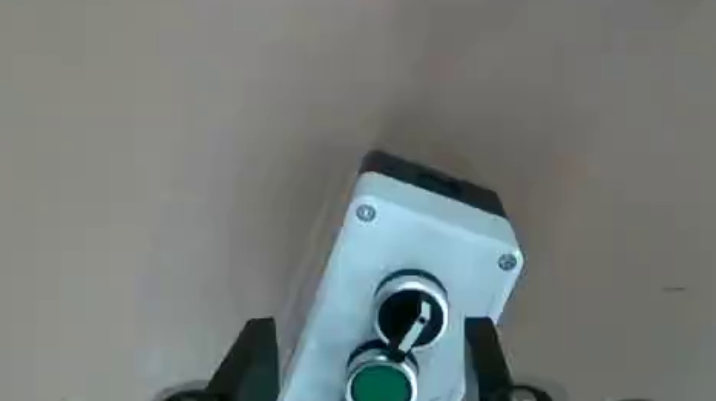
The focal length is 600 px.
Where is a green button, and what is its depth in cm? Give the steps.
Pixel: (379, 387)
Opposite edges: (350, 390), (411, 390)
Size in the image = 411 - 350 = 61 px
Actual size ≈ 2.2 cm
Distance = focal length × actual size / size in the image = 600 × 2.2 / 61 = 21.6 cm
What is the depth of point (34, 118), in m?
0.27
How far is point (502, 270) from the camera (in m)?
0.22
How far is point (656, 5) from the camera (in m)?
0.26
